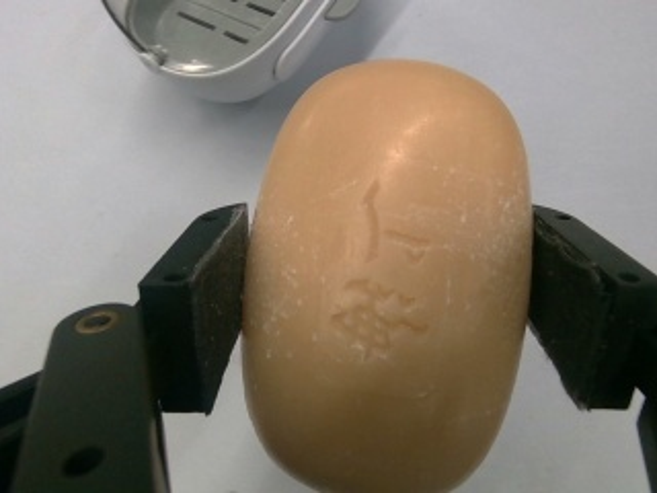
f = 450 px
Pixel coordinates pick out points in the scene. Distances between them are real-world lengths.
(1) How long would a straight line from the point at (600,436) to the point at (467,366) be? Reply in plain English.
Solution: Around 15.4 centimeters, point to point.
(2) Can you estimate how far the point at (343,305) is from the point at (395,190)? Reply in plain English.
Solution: Around 2.2 centimeters.
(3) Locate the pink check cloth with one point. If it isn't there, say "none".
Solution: none
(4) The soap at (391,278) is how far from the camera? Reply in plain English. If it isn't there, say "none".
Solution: About 7.6 centimeters.
